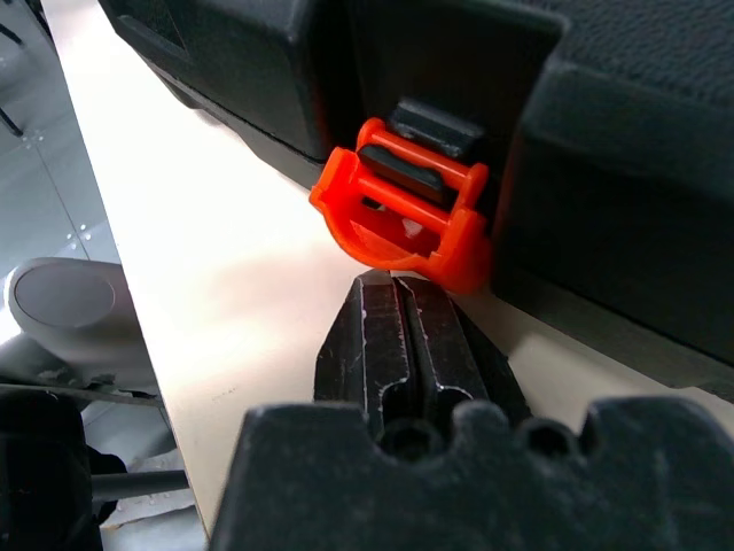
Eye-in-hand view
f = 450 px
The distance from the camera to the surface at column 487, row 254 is 8 centimeters.
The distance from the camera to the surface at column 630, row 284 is 6 centimeters.
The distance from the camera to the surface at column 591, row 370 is 9 centimeters.
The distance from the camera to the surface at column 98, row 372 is 29 centimeters.
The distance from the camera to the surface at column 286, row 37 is 6 centimeters.
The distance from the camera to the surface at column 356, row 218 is 8 centimeters.
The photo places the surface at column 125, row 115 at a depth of 16 centimeters.
